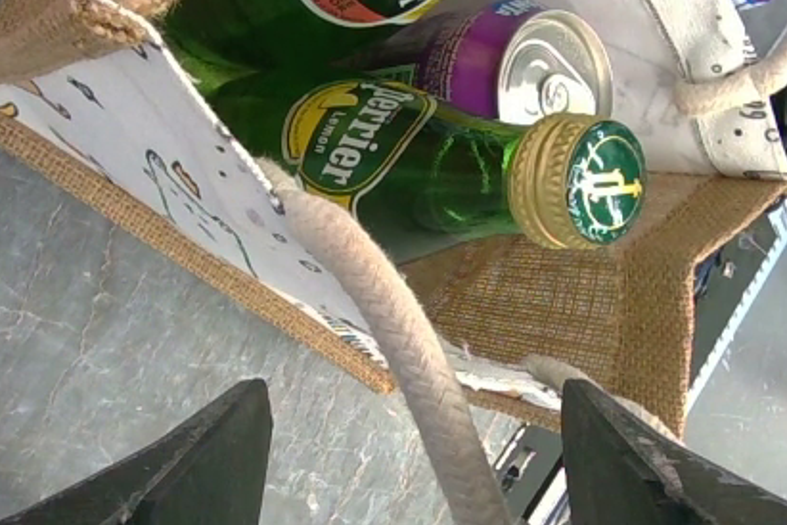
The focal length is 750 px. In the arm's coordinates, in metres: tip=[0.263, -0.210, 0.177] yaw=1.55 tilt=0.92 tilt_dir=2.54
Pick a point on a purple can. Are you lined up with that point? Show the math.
Purple can: pixel (537, 64)
Spot straight below the gripper: (156, 294)
Error right in the picture ≈ 0.088 m
Error up in the picture ≈ 0.078 m
Picture right, in the arm's axes = (cos(yaw), sin(yaw)) = (cos(1.55), sin(1.55)) = (0.021, 1.000)
Picture up, in the arm's axes = (-sin(yaw), cos(yaw)) = (-1.000, 0.021)
Move = error right × picture right + error up × picture up = 0.088 × (0.021, 1.000) + 0.078 × (-1.000, 0.021) = (-0.076, 0.090) m
New position = tip + move = (0.263, -0.210) + (-0.076, 0.090) = (0.187, -0.120) m
Distance to move = √((-0.076)² + 0.090²) = 0.118 m
Lined up (within 0.02 m)? 0.118 ≥ 0.02, so no
